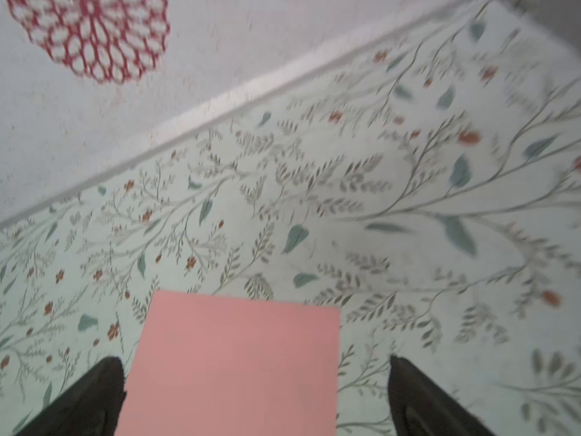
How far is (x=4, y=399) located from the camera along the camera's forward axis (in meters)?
0.28

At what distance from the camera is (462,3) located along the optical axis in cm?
34.4

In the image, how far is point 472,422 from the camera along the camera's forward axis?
0.239ft

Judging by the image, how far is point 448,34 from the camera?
0.33 metres

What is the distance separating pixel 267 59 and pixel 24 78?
320 millimetres

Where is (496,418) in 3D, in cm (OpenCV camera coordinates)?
(12.0, 11.1, 18.3)

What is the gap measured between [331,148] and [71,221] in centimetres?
39.4

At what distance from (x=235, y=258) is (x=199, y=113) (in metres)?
0.24

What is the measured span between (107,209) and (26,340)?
0.18 m

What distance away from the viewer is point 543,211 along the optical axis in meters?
0.23

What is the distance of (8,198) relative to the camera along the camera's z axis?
1.483 ft

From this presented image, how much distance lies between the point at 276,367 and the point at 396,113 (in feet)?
0.84

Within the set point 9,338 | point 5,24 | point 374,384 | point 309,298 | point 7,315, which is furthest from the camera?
point 7,315

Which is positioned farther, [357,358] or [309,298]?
[309,298]

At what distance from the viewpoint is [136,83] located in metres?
0.36

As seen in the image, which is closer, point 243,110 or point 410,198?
point 410,198

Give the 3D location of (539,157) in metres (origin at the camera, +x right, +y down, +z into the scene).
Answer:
(0.191, -0.044, 0.243)

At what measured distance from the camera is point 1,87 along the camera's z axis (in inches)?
12.58

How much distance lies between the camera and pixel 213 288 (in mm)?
272

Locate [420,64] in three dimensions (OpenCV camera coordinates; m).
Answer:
(0.138, -0.157, 0.322)

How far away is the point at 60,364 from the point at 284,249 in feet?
0.91

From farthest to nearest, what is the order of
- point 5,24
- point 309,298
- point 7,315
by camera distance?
point 7,315, point 5,24, point 309,298
